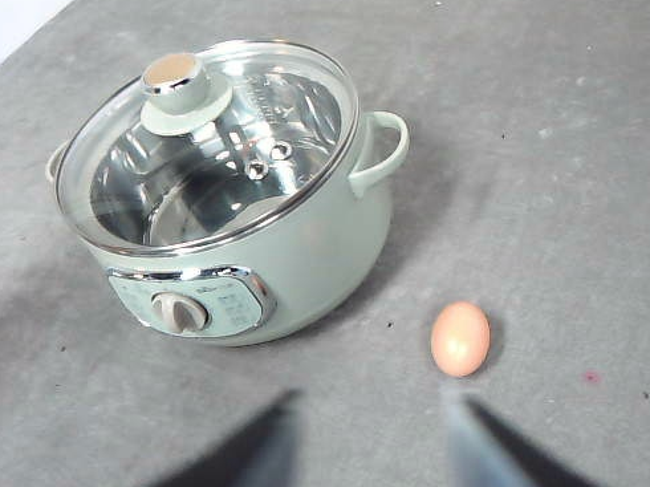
how far away is the egg seen at [460, 340] from the grey table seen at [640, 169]
Measure in centimetres. Tell me briefly. -> Around 24.2 cm.
Quick check: width of the egg, in centimetres? Tell me briefly. -> 4.4 cm
Width across the pot, please. Measure in centimetres. Answer in a sentence. -> I'd estimate 23.5 cm.
Of the two, the grey table and the pot, which is closest to the camera? Tell me briefly. -> The pot, I think.
Looking at this photo, what's the depth of the egg, in centimetres? Tell me briefly. -> Close to 42.2 cm.
